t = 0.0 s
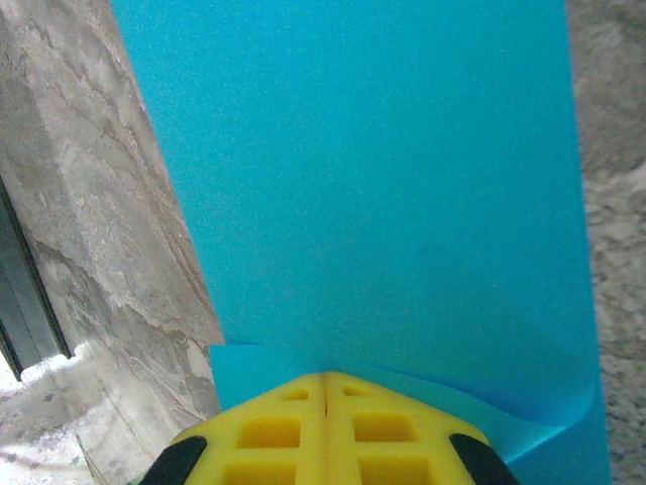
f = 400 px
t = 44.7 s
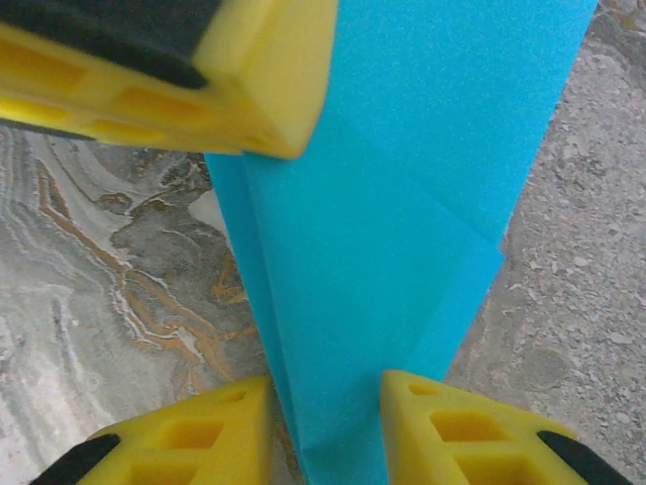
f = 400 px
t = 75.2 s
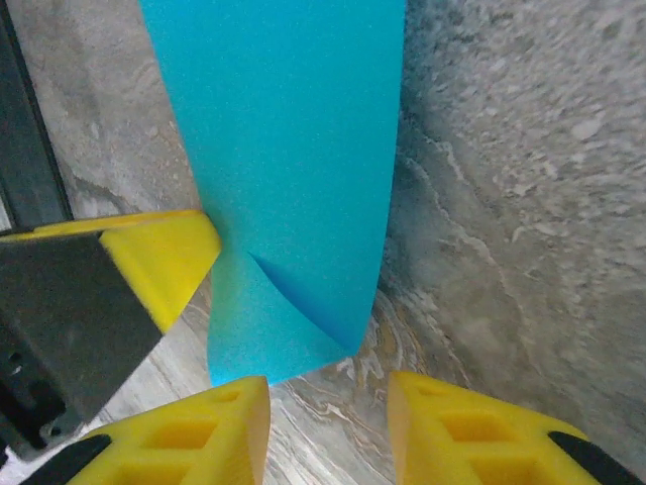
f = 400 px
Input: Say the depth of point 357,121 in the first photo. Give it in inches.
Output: About 2.6 in.
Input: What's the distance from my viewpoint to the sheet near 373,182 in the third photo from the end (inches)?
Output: 2.6 in from the camera.
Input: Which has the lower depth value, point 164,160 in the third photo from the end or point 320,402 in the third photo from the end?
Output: Point 320,402 in the third photo from the end, by the look of it.
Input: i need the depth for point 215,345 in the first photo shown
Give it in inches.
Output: I'd estimate 5.2 in.
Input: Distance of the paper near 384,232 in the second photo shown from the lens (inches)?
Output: I'd say 3.9 in.
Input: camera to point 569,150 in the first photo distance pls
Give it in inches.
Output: 1.8 in from the camera.
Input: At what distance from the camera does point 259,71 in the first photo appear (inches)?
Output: 3.0 in or so.
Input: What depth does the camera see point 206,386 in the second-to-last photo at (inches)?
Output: Close to 4.1 in.
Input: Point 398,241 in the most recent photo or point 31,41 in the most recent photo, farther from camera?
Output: I'd go with point 31,41 in the most recent photo.
